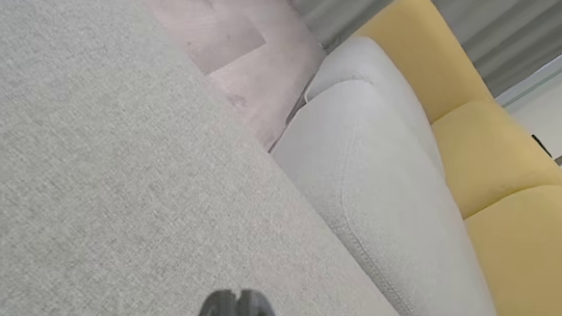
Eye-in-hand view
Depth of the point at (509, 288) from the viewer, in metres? Close to 1.244 metres.
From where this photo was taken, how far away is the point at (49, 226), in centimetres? 17.7 centimetres.
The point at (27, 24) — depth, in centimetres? It's about 25.0 centimetres away.
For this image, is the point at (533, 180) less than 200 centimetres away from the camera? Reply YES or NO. YES
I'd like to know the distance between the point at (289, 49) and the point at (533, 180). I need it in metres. Around 1.409 metres.
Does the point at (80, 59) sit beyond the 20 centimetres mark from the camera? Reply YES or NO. YES
